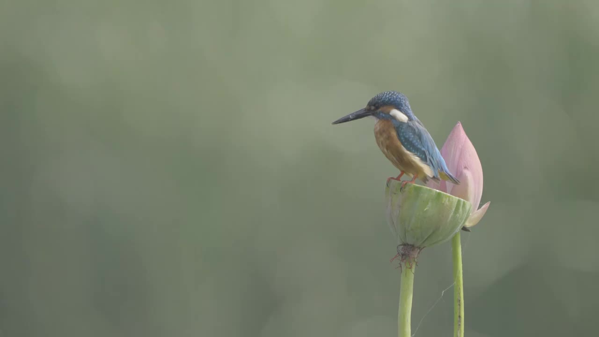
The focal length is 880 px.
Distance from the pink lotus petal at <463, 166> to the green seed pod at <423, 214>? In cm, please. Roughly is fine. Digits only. 8
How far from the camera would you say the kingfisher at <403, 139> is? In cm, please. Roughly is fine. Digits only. 84
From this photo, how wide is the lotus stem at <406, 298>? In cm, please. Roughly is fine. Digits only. 1
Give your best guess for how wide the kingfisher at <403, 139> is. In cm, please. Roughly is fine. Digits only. 5
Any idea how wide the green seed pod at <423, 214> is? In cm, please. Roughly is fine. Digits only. 7
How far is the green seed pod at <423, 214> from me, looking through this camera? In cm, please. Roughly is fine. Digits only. 77
